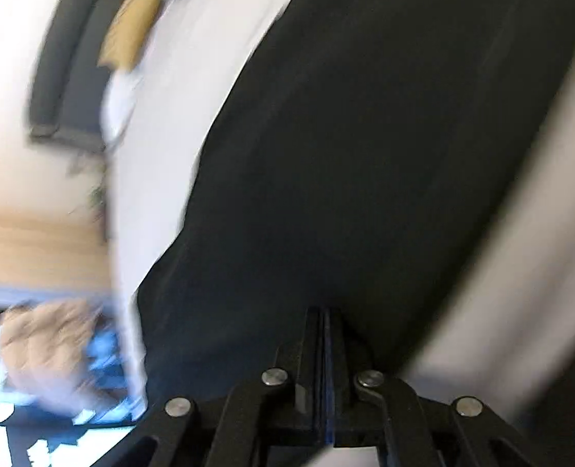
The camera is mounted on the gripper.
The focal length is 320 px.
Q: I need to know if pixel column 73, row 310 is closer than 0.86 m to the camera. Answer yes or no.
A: No
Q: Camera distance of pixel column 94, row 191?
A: 2.23 m
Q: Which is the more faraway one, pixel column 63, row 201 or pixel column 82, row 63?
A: Pixel column 63, row 201
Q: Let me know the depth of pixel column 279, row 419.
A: 0.07 m
